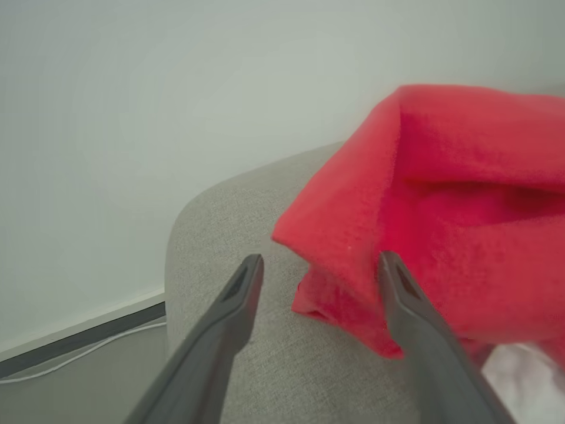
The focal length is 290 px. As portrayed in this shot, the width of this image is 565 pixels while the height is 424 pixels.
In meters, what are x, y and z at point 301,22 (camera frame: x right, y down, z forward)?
(0.027, -0.266, 0.423)

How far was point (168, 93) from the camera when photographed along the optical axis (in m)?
0.433

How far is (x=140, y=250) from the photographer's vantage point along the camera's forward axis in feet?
1.869

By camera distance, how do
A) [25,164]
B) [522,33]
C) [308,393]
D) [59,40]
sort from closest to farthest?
[308,393], [59,40], [25,164], [522,33]

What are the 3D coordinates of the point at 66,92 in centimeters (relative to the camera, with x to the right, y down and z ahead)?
(-27.1, -15.0, 40.0)

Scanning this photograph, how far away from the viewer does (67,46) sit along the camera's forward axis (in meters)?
0.373

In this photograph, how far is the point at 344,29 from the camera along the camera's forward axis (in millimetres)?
442

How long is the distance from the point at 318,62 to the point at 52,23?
0.332 metres

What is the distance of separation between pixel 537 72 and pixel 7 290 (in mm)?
1117

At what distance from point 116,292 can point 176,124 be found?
13.30 inches

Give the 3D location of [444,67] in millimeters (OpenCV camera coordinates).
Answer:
(297, -268, 519)

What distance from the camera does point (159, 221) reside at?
548 millimetres

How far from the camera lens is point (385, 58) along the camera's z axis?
48.3 cm

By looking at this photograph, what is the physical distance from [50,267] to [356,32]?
25.34 inches

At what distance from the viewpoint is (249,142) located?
510 millimetres

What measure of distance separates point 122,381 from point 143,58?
509mm

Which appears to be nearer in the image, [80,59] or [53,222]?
[80,59]

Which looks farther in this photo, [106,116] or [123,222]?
[123,222]

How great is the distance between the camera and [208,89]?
0.445 meters

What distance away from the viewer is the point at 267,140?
1.693 ft

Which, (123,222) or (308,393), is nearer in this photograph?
(308,393)

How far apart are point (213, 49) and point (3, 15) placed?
22.3cm

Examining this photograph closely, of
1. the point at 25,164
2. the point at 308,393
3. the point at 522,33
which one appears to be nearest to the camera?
the point at 308,393
